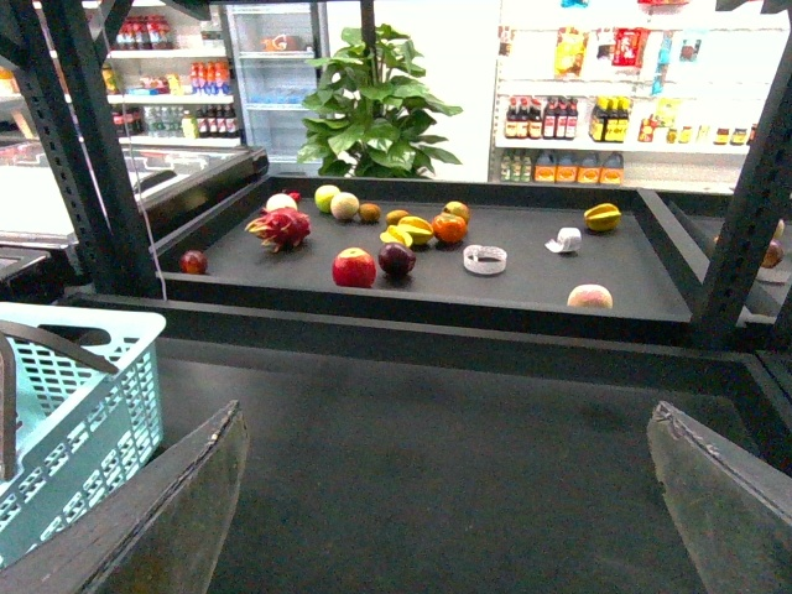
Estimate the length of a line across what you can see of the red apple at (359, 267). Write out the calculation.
True size ≈ 8.7 cm
Edges: (333, 267), (375, 267)
Size in the image = 375 - 333 = 42 px
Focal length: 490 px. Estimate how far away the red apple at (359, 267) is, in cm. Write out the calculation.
Distance from the camera = focal length × true size / size in the image = 490 × 8.7 / 42 = 101.5 cm
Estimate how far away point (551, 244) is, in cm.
121.4
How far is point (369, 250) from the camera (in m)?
1.198
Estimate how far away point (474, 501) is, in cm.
60.3
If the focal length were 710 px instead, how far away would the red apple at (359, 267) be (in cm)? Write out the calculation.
Distance from the camera = focal length × true size / size in the image = 710 × 8.7 / 42 = 147.1 cm
